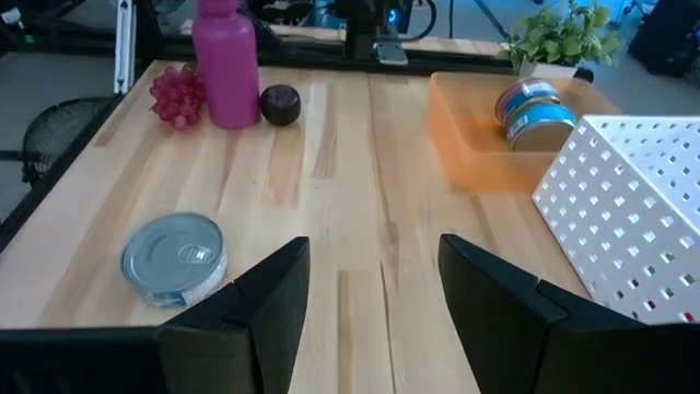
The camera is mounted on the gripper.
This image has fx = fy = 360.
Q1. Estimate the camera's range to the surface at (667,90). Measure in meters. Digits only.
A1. 2.608

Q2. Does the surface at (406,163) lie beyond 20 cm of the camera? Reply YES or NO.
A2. YES

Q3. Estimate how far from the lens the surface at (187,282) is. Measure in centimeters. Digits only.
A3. 29.8

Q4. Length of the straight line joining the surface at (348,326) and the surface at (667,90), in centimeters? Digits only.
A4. 341.3

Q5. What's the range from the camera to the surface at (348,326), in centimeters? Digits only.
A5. 31.2

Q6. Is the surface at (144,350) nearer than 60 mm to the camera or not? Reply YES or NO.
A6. YES

